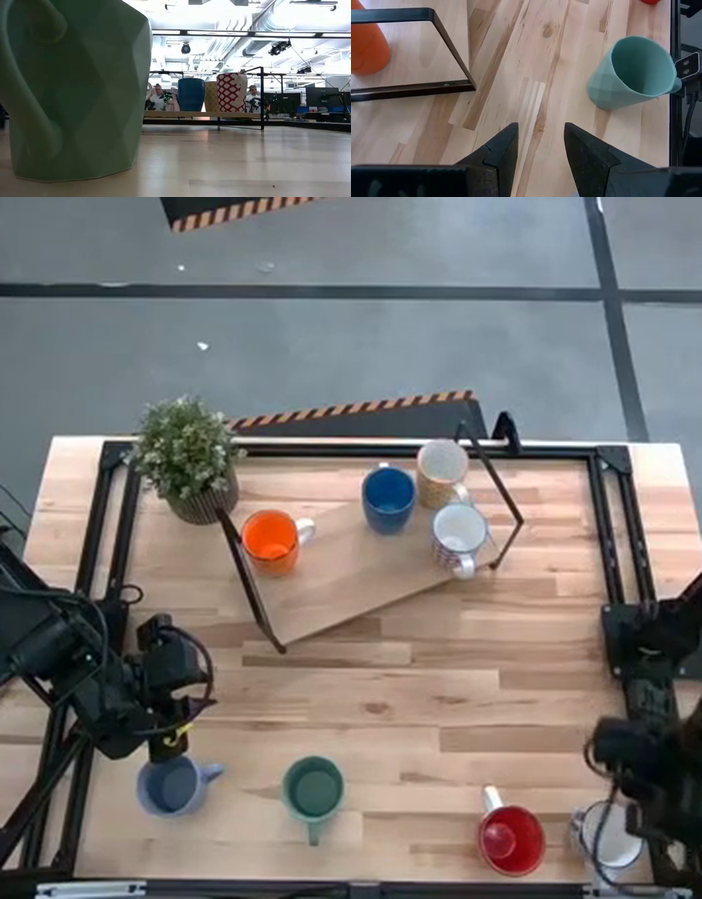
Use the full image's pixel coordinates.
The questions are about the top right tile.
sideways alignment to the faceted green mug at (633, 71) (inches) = right by 6.3
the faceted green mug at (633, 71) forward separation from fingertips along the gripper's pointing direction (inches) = 7.3
